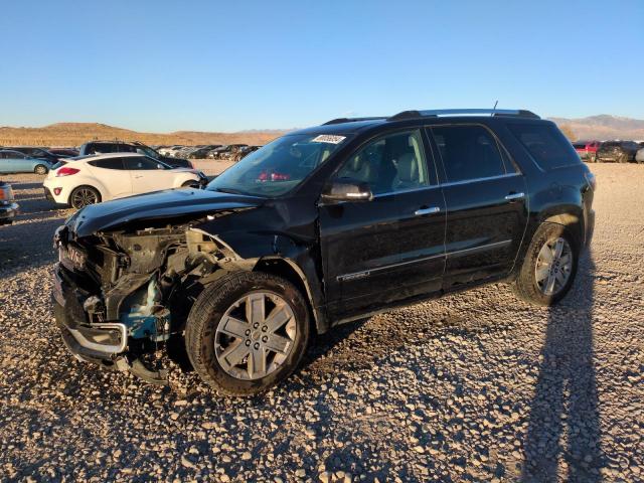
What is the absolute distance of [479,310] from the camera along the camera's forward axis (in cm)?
483

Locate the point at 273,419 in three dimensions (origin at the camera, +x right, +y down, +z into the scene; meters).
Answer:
(-0.32, 1.15, 3.04)

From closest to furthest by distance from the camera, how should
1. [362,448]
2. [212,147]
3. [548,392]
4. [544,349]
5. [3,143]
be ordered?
[362,448]
[548,392]
[544,349]
[212,147]
[3,143]

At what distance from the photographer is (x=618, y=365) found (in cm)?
364

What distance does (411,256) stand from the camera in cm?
380

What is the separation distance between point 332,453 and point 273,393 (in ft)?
2.57

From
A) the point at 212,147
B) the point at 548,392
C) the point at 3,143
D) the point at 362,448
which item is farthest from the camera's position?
the point at 3,143

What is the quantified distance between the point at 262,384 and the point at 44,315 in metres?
2.91

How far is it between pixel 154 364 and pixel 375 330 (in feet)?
6.38

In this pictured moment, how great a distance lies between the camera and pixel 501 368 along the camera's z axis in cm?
362

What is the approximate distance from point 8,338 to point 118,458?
7.81 feet

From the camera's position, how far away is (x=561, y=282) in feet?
16.1

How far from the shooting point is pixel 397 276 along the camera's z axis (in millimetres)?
3768

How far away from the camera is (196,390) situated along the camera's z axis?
3.39 m

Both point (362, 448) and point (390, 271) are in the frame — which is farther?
point (390, 271)

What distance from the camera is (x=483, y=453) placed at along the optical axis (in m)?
2.65

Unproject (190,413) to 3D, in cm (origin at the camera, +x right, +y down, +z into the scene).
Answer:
(-87, 114, 311)

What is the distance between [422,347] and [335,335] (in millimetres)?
783

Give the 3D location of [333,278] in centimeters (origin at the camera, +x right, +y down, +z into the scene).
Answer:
(9, 27, 346)

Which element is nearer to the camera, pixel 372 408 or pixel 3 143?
pixel 372 408

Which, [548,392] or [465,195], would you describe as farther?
[465,195]

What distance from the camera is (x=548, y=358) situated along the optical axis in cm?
375

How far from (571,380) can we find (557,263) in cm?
176
